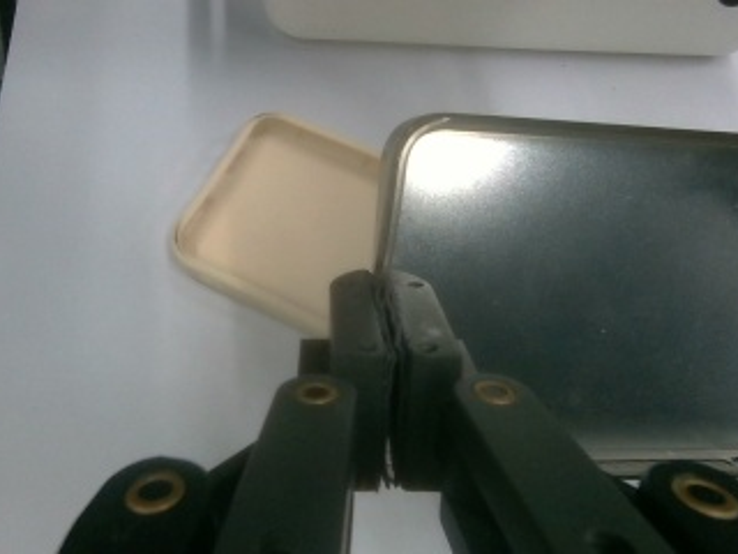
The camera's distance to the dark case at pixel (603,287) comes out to 131 millimetres.
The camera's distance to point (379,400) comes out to 77 millimetres.
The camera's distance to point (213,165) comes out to 205 millimetres.
